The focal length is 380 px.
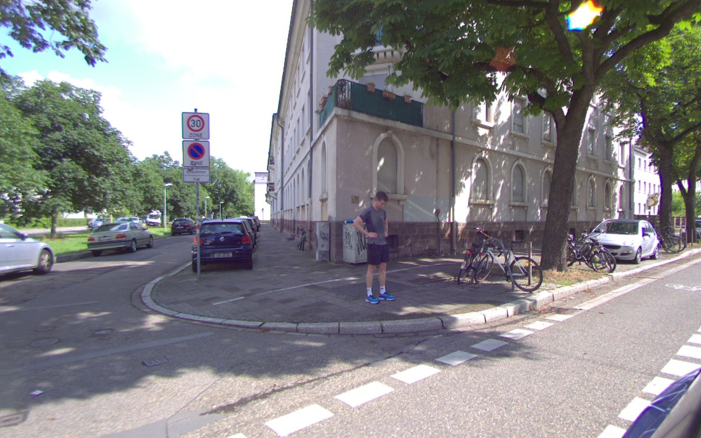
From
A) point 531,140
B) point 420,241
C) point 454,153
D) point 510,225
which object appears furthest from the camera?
point 531,140

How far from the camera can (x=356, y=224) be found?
6.46 m

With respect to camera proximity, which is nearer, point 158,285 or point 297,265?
point 158,285

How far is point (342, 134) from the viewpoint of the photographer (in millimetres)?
10541

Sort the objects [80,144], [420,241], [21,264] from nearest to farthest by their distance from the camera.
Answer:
[21,264]
[420,241]
[80,144]

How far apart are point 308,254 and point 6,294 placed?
26.0ft

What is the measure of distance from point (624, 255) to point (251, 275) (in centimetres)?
1199

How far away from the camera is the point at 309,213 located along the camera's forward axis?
50.2 feet

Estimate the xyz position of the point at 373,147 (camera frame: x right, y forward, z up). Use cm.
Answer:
(67, 1127, 202)

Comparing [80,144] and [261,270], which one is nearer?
[261,270]

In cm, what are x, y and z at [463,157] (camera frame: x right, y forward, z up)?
(420, 1426, 218)

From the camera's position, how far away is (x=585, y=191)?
22.1 metres

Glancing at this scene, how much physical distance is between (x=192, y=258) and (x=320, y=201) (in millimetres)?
4577

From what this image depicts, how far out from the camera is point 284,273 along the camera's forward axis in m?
9.46

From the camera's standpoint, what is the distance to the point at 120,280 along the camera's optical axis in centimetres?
911

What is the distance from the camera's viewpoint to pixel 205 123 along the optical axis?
29.0 feet

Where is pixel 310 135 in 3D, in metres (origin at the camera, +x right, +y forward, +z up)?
(-1.56, 15.19, 3.18)

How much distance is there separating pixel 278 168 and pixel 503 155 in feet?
81.9

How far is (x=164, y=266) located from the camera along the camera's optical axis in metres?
12.0

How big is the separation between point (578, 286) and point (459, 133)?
742 centimetres

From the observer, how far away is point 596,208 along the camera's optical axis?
23.3 m

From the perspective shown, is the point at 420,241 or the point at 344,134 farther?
the point at 420,241

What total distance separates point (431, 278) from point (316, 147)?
7.38m
